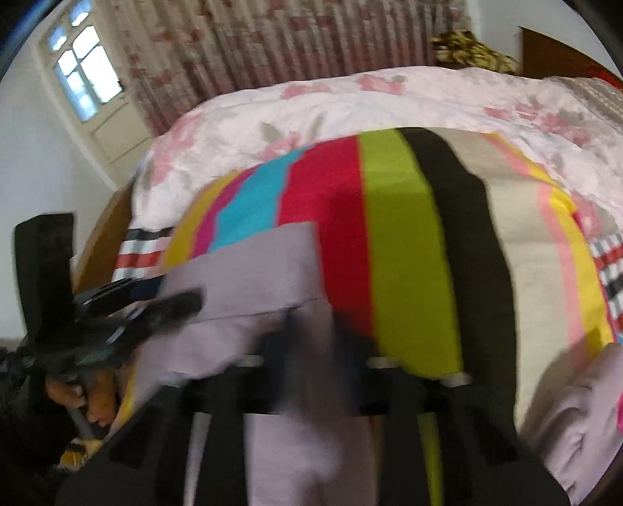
Point x=327, y=438 is how far from the camera in meters?
Answer: 0.085
distance from camera to point x=227, y=352 in meters?
Answer: 0.128
How far off is point x=442, y=354 from point x=467, y=177 in meters?
Answer: 0.145
If you stretched a string from point x=300, y=285 straight to point x=240, y=110, how long would it be in meters?
Answer: 0.506
In three-dimensional space, how far apart are point x=327, y=438 and point x=227, y=352 in meters?
Answer: 0.075
